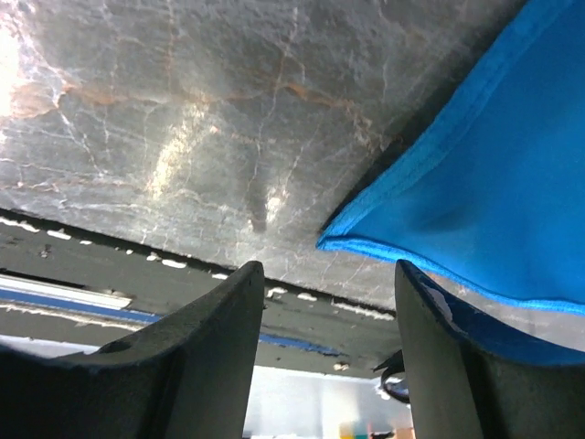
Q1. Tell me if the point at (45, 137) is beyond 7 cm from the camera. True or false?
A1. True.

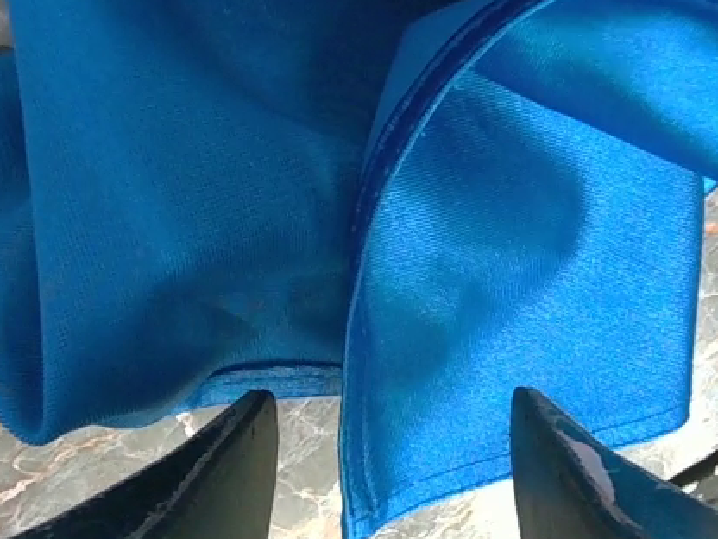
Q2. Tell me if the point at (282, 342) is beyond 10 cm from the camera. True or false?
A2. True.

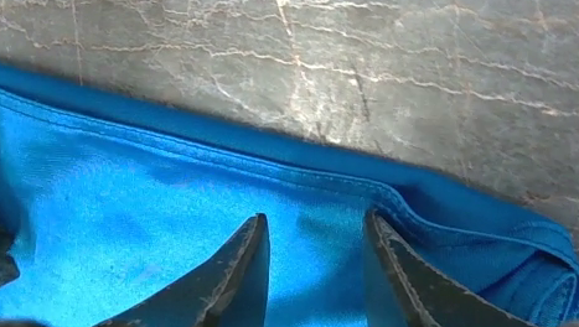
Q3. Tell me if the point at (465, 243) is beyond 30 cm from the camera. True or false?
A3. False.

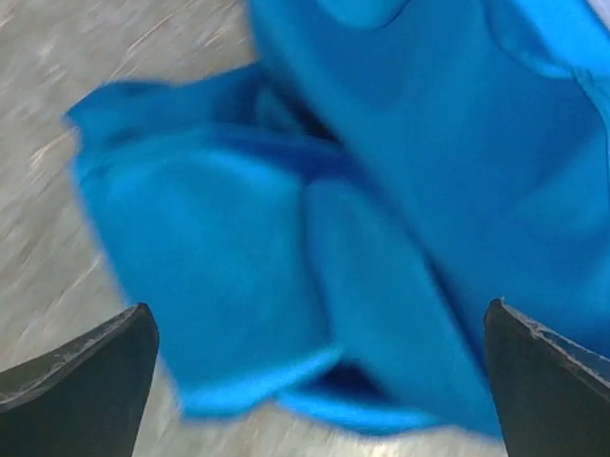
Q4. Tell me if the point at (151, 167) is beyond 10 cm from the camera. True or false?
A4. True.

